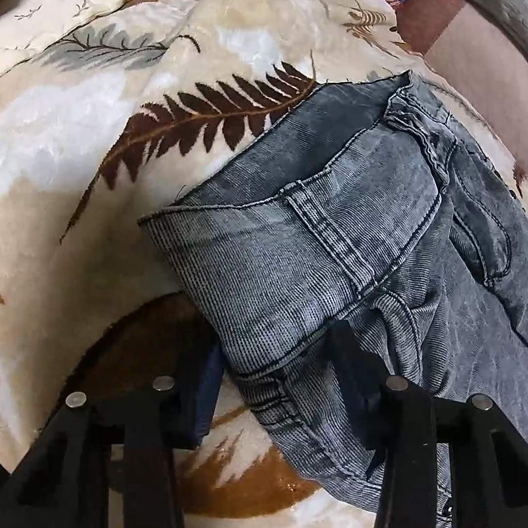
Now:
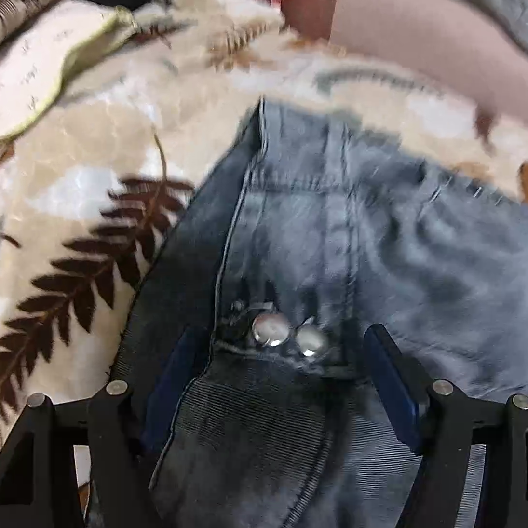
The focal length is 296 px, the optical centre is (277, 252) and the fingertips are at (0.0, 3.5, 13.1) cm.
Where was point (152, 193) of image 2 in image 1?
[306, 84]
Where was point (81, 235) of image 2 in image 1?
[248, 79]
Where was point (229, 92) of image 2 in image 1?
[359, 52]
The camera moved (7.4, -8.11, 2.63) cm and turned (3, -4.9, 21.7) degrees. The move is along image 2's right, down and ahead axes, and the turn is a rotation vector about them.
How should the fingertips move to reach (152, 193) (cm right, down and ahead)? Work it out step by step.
Match in image 1: (306, 84)
Lens distortion: large, but it mostly cancels out here
Corrected for the turn = (306, 84) rotated by (-3, 4.9, -21.7) degrees = (270, 100)
Parallax in x = 270 − 152 = 118 px
Pixels from centre = 270 − 277 = -7 px
Depth = (focal length × move right − pixels from centre × move ahead) / parallax = (296 × 7.4 − (-7) × 2.63) / 118 = (2190.4 − (-18.41)) / 118 = 2208.81 / 118 = 18.7 cm
Right of the camera ≈ -8.5 cm
Down from the camera ≈ -4.0 cm
From the fingertips = (right, down, depth) − fingertips = (-8.5, -4.0, 18.7) − (0.0, 3.5, 13.1) = (-8.5, -7.5, 5.6) cm
Between the fingers? no
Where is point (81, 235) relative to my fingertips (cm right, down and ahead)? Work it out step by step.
Match in image 1: (248, 79)
Lens distortion: too large to triangulate
Depth ≈ 14.8 cm
Right of the camera ≈ -11.7 cm
Down from the camera ≈ -1.0 cm
From the fingertips = (right, down, depth) − fingertips = (-11.7, -1.0, 14.8) − (0.0, 3.5, 13.1) = (-11.7, -4.5, 1.7) cm
Between the fingers? no
